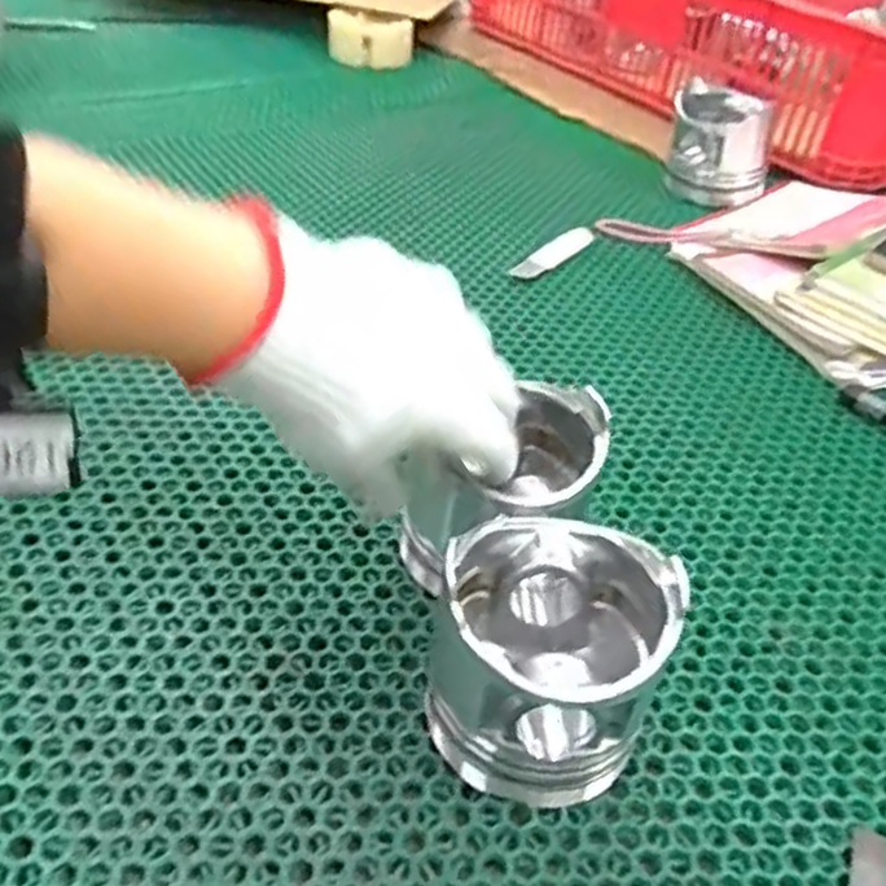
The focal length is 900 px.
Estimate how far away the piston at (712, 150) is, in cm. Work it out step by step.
Edge pixels: (701, 77), (701, 206)
True size ≈ 12.0 cm
Apparent size = 206 - 77 = 129 px
Depth = focal length × true size / apparent size = 900 × 12.0 / 129 = 83.7 cm
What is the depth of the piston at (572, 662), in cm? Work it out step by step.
Edge pixels: (556, 518), (556, 808)
True size ≈ 11.7 cm
Apparent size = 808 - 518 = 290 px
Depth = focal length × true size / apparent size = 900 × 11.7 / 290 = 36.3 cm
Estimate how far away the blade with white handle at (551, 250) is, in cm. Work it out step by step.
Edge pixels: (515, 278), (591, 230)
True size ≈ 7.2 cm
Apparent size = √((591 - 515)² + (278 - 230)²) = 90 px
Depth = focal length × true size / apparent size = 900 × 7.2 / 90 = 72.0 cm
